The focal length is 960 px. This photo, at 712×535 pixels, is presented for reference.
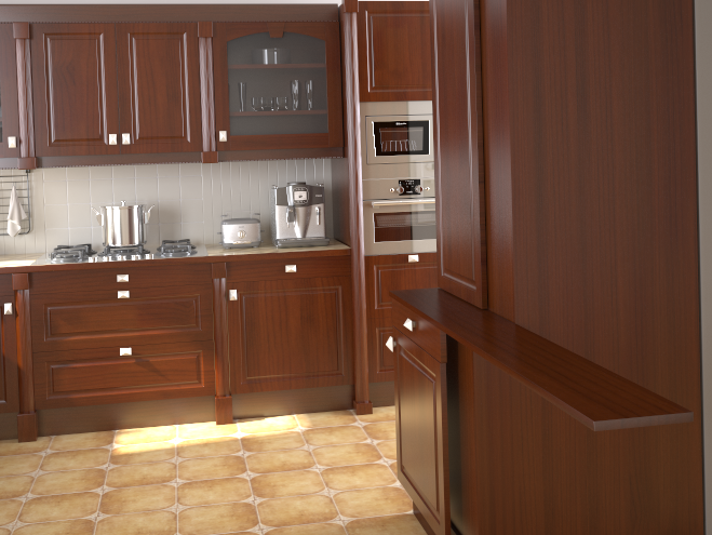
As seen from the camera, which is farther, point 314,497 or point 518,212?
point 314,497

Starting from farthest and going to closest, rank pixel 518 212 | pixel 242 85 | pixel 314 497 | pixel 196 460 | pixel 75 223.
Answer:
1. pixel 75 223
2. pixel 242 85
3. pixel 196 460
4. pixel 314 497
5. pixel 518 212

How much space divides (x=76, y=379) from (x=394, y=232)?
1.67 meters

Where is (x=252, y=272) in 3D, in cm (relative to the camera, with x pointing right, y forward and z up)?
(-50, 466, -2)

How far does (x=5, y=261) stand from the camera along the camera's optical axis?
4.66 metres

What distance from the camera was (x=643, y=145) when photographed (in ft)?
8.88

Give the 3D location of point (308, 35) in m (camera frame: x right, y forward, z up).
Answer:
(-0.24, 4.69, 1.16)

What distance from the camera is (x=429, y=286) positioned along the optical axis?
4833 mm

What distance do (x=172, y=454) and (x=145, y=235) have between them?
3.75ft

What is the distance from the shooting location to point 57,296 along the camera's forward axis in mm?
4500

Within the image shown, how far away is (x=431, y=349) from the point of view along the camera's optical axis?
9.46ft

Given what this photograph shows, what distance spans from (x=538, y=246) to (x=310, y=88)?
2.33 meters

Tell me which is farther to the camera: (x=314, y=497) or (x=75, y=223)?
(x=75, y=223)

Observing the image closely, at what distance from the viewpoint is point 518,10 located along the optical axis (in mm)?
2593

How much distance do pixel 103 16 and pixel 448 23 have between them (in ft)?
7.03

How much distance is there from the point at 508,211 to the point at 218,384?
2.37m

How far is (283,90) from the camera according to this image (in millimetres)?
4701

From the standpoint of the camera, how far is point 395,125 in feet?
15.5

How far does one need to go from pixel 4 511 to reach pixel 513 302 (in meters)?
2.14

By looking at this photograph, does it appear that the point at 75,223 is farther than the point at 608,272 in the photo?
Yes

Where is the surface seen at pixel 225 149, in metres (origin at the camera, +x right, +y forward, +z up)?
(-0.64, 4.68, 0.58)

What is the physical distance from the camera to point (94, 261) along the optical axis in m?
4.51

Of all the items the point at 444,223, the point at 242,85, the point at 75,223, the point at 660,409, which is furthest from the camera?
the point at 75,223
